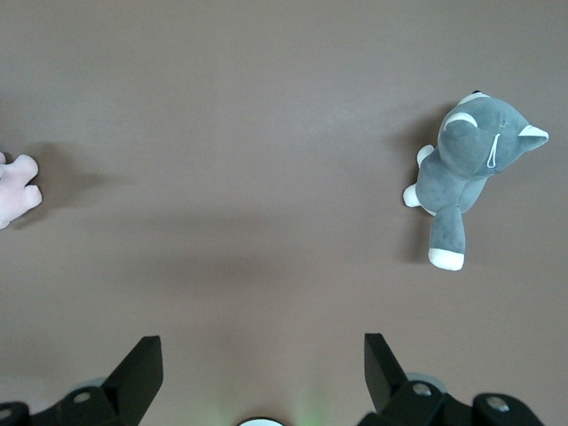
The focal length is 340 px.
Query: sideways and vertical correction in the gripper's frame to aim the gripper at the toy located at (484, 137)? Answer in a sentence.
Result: Shift 280 mm to the right and 129 mm up.
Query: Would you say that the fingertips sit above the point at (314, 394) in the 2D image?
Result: Yes.
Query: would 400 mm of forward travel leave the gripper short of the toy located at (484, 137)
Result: No.
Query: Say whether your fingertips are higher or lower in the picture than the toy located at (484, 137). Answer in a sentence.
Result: The fingertips are lower in the picture.
